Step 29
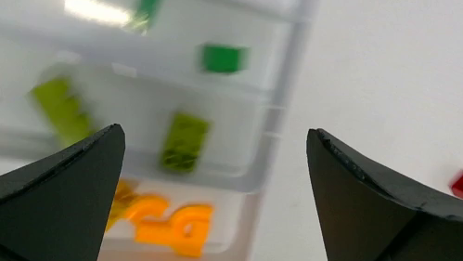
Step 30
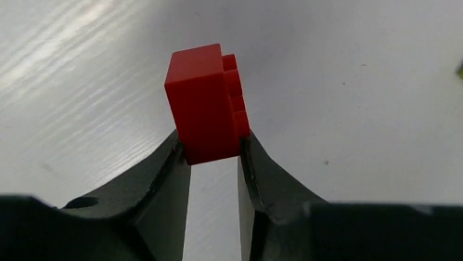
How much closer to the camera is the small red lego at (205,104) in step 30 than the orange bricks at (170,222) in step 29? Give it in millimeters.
210mm
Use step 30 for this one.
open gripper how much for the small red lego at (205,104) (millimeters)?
25mm
